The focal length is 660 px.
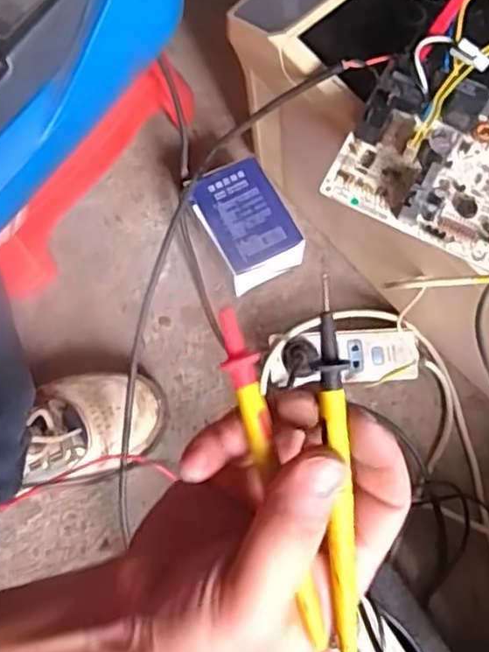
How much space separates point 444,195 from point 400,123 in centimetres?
6.2

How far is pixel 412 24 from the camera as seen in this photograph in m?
0.474

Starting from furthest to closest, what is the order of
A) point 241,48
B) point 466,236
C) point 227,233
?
point 227,233
point 241,48
point 466,236

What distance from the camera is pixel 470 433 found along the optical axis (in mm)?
708

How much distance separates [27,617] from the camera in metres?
0.304

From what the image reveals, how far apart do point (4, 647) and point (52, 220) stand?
17.99 inches

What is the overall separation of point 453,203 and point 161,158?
441 mm

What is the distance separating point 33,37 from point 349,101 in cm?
35.0

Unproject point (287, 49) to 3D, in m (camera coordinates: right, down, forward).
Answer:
(0.033, -0.215, 0.478)

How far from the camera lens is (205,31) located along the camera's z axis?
0.812m

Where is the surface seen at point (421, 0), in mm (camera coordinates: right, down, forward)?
(135, -250, 468)

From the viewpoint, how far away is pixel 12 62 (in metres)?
0.155

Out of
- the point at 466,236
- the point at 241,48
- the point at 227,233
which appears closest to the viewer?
the point at 466,236

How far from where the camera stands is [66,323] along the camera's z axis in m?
0.750

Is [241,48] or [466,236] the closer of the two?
[466,236]

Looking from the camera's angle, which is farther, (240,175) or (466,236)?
(240,175)

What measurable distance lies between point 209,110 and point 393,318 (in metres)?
0.347

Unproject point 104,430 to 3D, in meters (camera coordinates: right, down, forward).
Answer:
(-0.137, 0.095, 0.665)

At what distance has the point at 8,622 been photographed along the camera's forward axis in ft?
1.001

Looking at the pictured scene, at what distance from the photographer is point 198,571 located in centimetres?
25.9

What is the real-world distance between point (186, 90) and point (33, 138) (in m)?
0.684

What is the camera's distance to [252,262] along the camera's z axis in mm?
664

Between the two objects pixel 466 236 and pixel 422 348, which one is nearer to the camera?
pixel 466 236
